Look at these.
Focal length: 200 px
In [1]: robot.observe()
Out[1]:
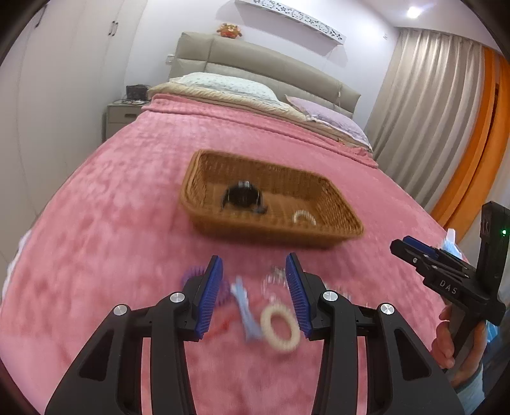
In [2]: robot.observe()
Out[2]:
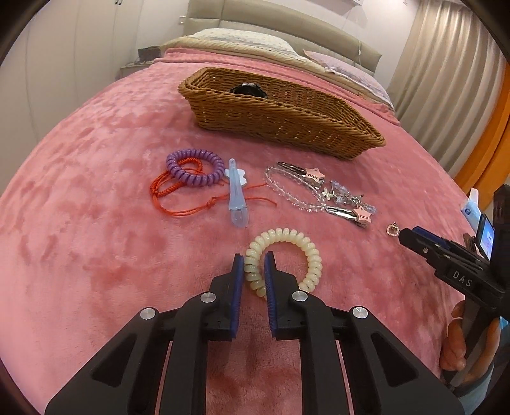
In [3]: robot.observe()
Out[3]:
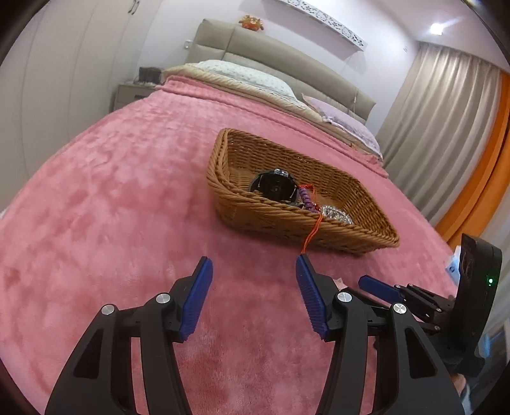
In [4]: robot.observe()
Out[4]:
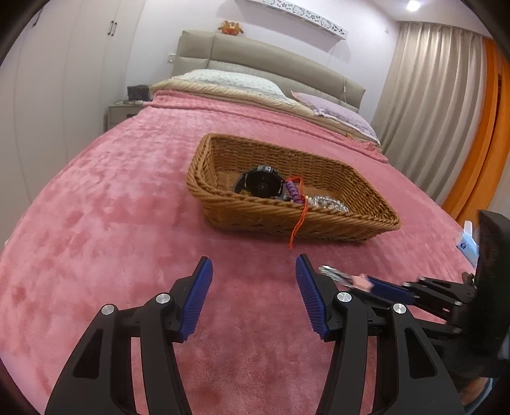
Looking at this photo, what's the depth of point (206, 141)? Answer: 25.7 centimetres
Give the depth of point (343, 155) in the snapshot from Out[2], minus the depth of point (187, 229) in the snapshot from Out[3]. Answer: 7.4 centimetres
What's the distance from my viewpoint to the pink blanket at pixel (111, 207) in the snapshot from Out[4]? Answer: 18.9 centimetres
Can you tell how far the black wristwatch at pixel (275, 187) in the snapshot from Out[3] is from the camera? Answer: 24.4 centimetres
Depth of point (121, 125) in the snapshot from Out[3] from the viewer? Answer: 30.3 centimetres
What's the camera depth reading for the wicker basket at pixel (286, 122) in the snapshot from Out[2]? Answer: 21.2 centimetres
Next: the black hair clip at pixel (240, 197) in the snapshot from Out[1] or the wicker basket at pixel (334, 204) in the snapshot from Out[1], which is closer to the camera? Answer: the black hair clip
